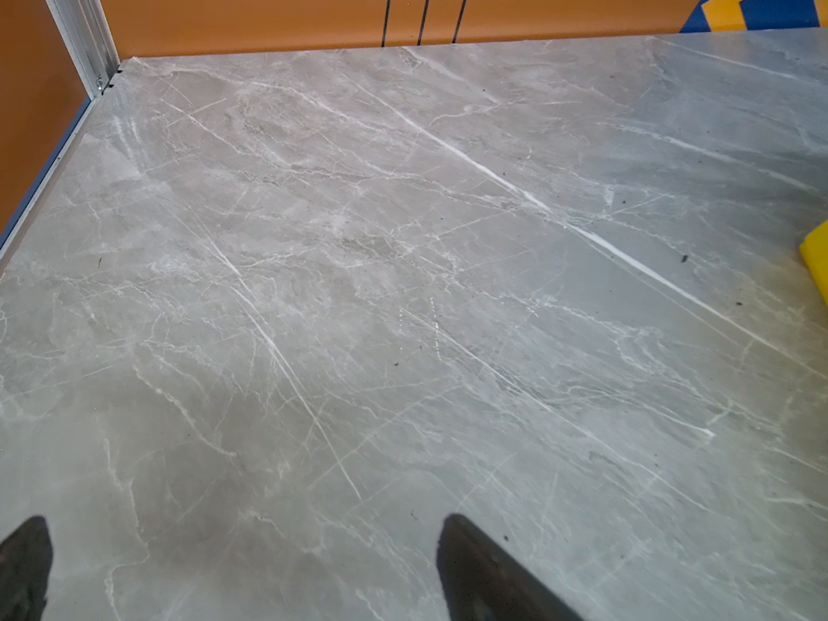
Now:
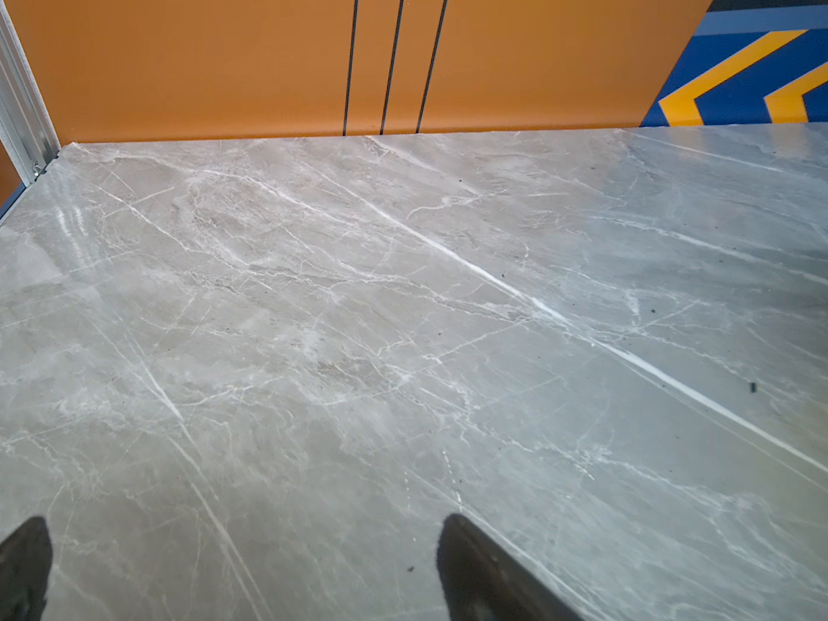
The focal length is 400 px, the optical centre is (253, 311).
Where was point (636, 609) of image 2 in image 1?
[544, 388]
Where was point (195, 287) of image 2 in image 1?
[247, 182]
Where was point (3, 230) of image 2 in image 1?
[86, 137]
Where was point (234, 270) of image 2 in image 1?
[278, 169]
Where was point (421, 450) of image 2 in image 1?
[414, 297]
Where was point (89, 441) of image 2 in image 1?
[175, 288]
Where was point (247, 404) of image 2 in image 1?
[288, 266]
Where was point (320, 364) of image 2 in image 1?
[345, 240]
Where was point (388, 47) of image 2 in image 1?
out of view
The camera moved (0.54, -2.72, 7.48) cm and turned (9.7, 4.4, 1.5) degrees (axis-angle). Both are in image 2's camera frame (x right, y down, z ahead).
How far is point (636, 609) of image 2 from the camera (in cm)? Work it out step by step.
Match in image 1: (544, 388)
Lens distortion: small, but non-square pixels can throw off triangulation
Depth by eye ~ 14.0 cm
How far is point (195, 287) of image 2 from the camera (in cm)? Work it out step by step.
Match in image 1: (247, 182)
Lens distortion: small, but non-square pixels can throw off triangulation
Depth by eye ~ 26.6 cm
